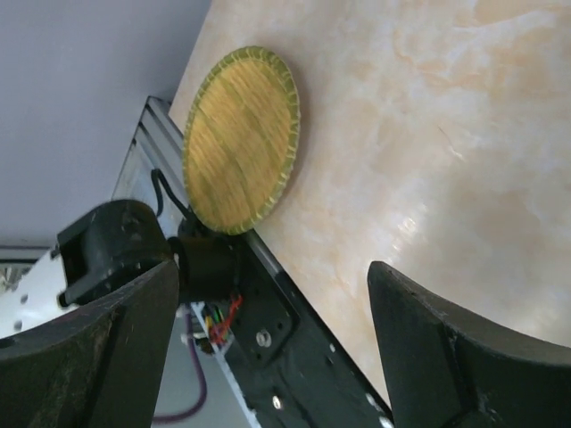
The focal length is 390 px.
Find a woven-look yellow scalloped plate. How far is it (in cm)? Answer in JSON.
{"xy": [243, 120], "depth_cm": 38.2}
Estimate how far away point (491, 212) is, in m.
0.22
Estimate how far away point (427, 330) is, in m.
0.09
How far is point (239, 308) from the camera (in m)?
0.36
